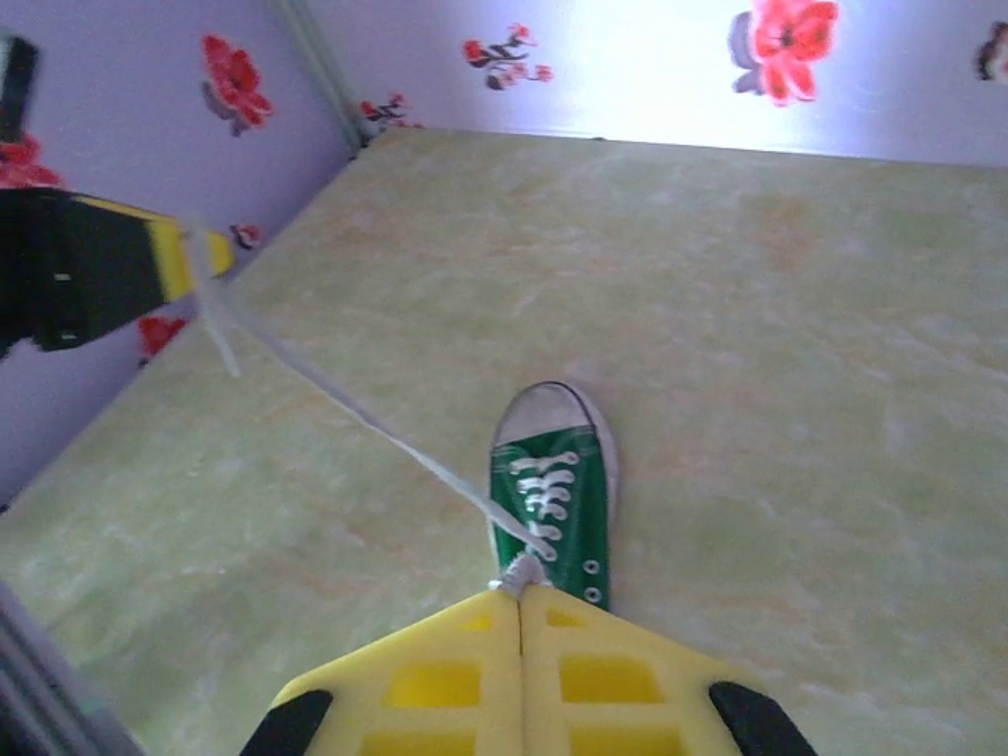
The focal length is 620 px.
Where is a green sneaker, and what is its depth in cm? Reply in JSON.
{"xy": [555, 449], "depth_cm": 41.9}
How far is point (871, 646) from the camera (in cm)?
33.2
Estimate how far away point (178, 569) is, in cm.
50.7
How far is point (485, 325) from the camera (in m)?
0.575
